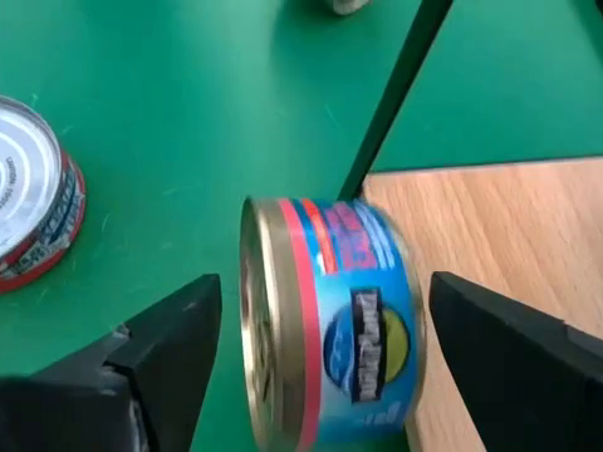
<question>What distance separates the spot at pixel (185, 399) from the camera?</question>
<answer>Depth: 8.2 cm.</answer>
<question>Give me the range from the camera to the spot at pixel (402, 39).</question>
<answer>Estimated at 26.4 cm.</answer>
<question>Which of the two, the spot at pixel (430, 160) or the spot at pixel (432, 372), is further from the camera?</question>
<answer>That's the spot at pixel (430, 160).</answer>
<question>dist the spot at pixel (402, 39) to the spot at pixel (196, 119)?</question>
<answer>I'd say 14.3 cm.</answer>
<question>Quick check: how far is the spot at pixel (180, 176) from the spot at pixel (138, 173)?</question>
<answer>About 2.1 cm apart.</answer>
